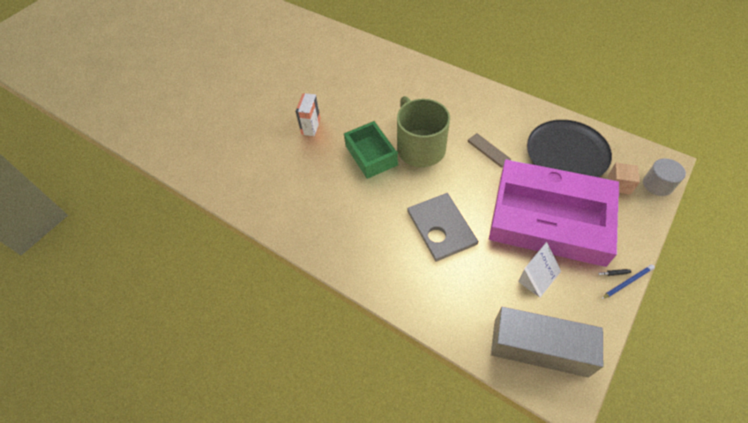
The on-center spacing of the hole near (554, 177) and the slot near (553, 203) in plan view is 51 mm.
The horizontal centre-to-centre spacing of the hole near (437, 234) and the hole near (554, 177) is 202 mm.
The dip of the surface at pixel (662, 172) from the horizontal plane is 1°.
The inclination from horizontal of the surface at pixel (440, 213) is 0°.
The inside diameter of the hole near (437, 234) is 28 mm.
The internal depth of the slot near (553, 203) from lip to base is 26 mm.
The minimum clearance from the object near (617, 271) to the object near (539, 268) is 50 mm.
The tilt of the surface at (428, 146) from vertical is 0°.
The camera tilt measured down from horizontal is 57°.
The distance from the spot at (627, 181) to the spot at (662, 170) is 56 mm.
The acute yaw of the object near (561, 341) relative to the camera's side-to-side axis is 14°.
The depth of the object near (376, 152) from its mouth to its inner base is 27 mm.
